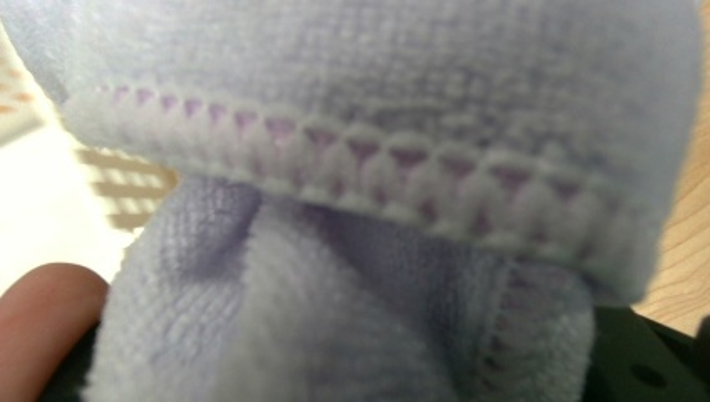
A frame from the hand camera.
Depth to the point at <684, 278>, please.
Roughly 0.205 m.
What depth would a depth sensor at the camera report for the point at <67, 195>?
Estimated at 0.217 m.
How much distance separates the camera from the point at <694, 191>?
About 0.204 m from the camera.
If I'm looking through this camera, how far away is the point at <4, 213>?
I'd estimate 0.219 m.
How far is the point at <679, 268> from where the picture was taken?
It's roughly 0.205 m from the lens.
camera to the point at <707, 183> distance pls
The depth is 0.204 m.
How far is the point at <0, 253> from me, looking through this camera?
Around 0.219 m.
